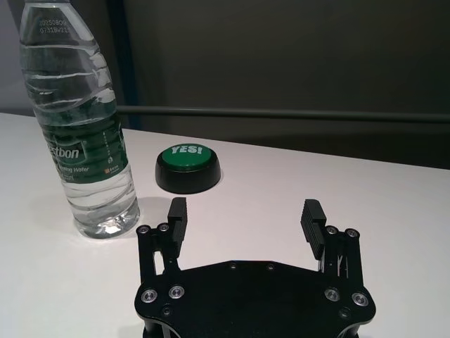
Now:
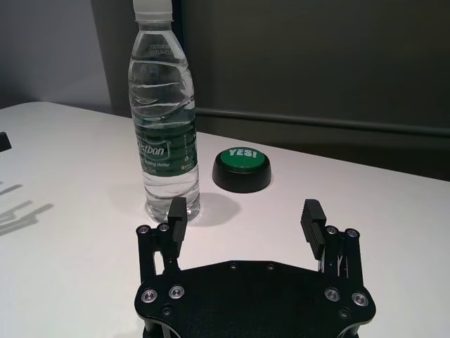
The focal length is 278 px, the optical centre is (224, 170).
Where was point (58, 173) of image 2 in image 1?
out of view
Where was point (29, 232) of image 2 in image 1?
out of view
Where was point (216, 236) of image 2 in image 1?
hidden
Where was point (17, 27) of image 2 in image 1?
out of view
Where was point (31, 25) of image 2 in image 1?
out of view
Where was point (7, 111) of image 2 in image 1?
out of view
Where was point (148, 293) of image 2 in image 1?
on the gripper
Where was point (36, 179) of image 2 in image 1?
out of view
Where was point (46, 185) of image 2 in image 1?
out of view
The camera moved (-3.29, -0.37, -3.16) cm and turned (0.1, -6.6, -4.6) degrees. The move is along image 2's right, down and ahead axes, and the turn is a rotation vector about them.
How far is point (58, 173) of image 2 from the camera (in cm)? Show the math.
Same point in image 1: out of view, so can't triangulate
Depth ≈ 46.3 cm
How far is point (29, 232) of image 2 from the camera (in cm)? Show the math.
Same point in image 1: out of view, so can't triangulate
Depth ≈ 33.3 cm
